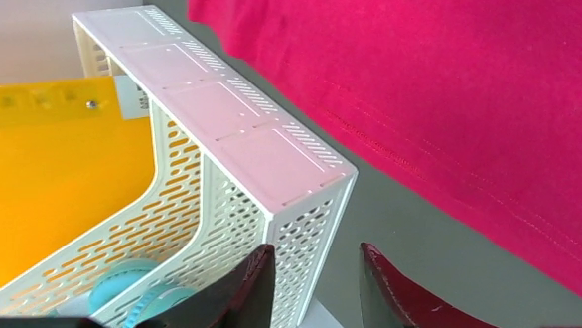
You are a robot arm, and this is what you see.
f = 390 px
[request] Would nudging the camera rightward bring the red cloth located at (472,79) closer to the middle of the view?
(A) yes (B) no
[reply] A
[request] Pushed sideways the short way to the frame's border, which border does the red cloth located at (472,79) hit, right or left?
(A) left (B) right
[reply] B
